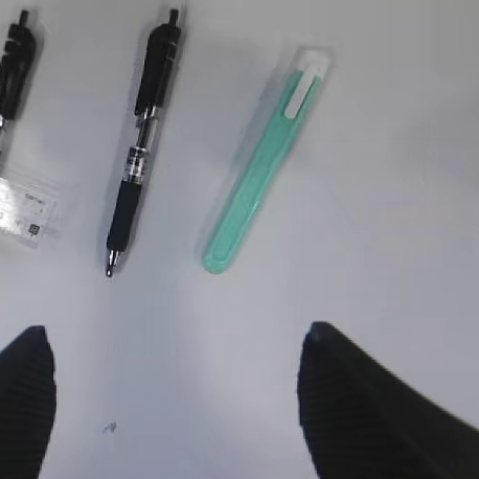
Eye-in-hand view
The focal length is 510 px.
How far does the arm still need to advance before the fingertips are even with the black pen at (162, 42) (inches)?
7.3in
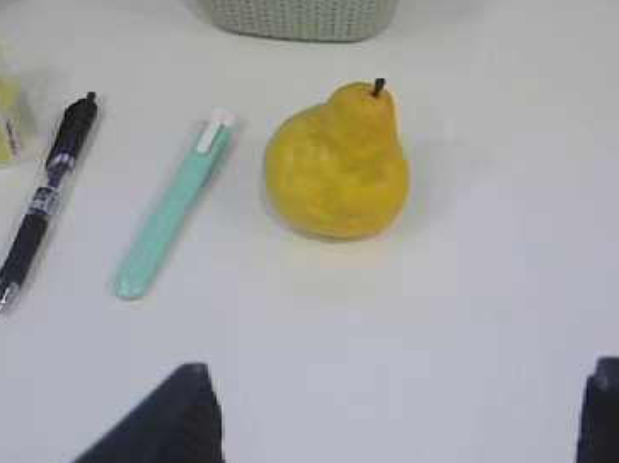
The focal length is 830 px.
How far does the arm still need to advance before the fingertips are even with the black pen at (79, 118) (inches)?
13.7in
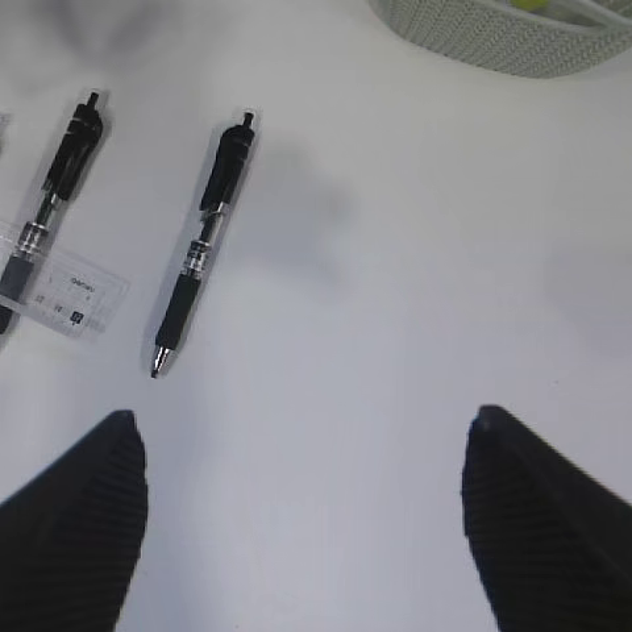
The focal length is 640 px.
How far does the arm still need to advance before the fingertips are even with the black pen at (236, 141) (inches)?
9.5in
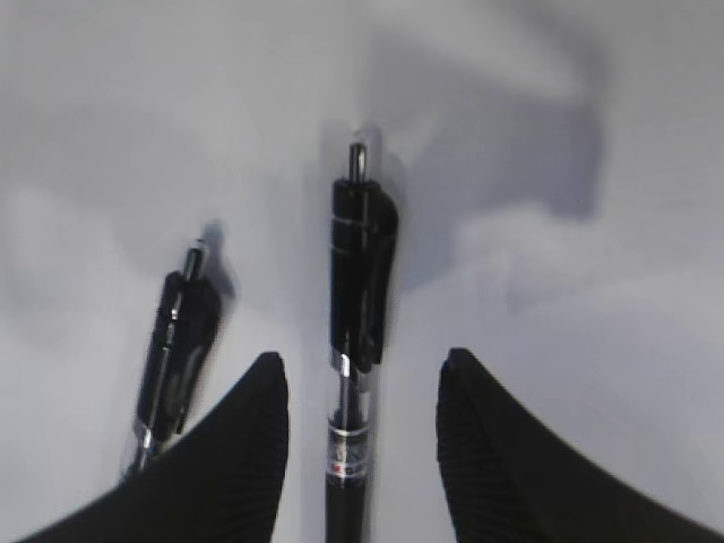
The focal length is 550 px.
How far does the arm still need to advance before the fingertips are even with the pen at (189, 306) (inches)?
1.0in
